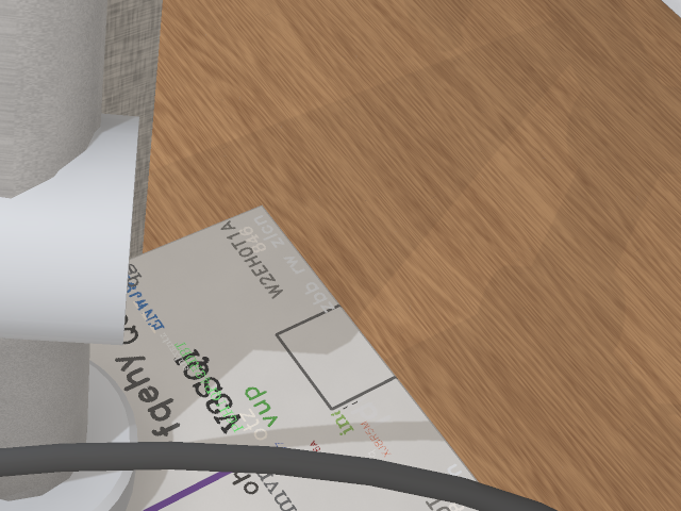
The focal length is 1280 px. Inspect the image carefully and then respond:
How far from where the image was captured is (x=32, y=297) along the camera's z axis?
439 mm

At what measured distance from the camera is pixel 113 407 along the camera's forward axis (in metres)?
0.608

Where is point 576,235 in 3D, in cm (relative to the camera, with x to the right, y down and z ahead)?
(36.6, -3.1, 199.6)

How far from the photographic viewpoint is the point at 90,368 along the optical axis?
619 millimetres

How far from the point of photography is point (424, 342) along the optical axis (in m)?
1.819

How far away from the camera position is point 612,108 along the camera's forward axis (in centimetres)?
219.4

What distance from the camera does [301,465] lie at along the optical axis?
39.4 centimetres

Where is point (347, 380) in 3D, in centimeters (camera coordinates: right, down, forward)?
(0.4, 6.7, 68.2)

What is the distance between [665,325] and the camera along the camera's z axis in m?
1.915

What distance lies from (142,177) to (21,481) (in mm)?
380

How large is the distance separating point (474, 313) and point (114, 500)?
1320 mm

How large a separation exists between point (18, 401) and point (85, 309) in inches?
3.33

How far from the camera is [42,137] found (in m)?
0.424

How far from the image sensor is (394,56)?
2.182 m

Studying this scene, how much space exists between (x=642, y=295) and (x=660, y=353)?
10.6cm

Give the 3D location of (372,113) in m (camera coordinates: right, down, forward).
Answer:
(0.053, -0.231, 2.088)
